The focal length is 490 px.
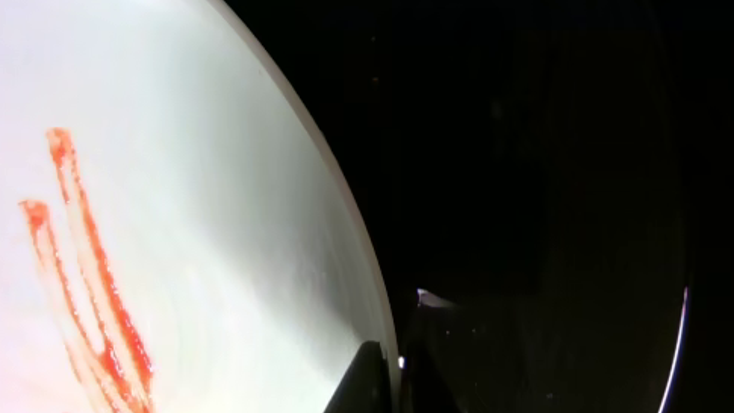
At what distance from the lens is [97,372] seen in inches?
5.09

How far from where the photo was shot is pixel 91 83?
0.11 m

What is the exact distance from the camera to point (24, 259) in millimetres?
124

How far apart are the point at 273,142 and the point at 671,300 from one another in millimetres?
97

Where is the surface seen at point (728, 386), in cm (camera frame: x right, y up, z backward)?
(8.7, -4.3, -11.4)

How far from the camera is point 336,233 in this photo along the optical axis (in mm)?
108

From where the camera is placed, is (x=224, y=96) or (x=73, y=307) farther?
(x=73, y=307)

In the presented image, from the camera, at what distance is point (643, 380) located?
116 mm

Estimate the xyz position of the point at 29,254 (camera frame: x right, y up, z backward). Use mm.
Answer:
(-83, -12, -124)

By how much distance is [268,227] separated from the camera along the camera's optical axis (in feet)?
0.36

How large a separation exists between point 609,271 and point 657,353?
0.081 feet

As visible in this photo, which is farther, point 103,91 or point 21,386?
point 21,386

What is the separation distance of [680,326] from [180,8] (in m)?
0.13

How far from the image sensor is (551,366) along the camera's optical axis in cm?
11.8

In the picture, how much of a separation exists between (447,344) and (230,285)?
54mm

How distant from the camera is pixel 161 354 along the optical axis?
0.406 feet

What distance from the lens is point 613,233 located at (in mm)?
107

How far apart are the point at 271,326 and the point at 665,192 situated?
0.09 meters

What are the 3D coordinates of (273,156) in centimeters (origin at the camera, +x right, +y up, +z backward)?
(-2.0, 1.1, -10.6)
